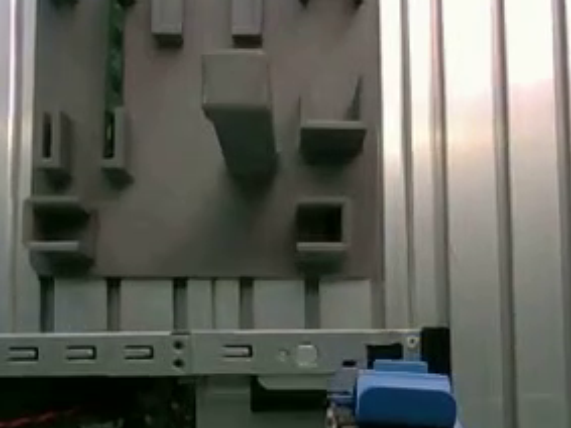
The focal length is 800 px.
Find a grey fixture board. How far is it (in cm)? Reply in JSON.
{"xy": [206, 75], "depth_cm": 34.4}
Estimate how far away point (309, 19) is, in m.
0.487
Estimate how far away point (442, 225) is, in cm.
49.5
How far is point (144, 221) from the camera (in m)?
0.475
